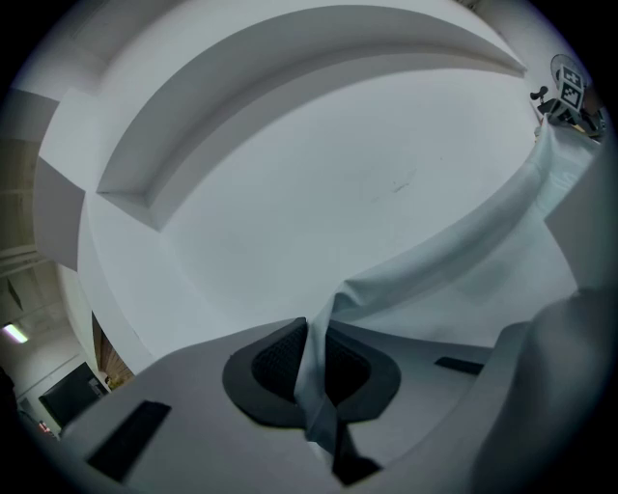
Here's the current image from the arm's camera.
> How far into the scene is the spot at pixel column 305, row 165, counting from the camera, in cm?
22.2cm.
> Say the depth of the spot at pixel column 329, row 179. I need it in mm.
222mm.
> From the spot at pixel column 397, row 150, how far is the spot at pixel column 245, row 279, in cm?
36.8cm.
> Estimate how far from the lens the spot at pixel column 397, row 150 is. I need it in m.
0.209m.
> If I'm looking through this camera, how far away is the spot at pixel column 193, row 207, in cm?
23.1cm.
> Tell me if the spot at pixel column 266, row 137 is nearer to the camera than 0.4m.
Yes.
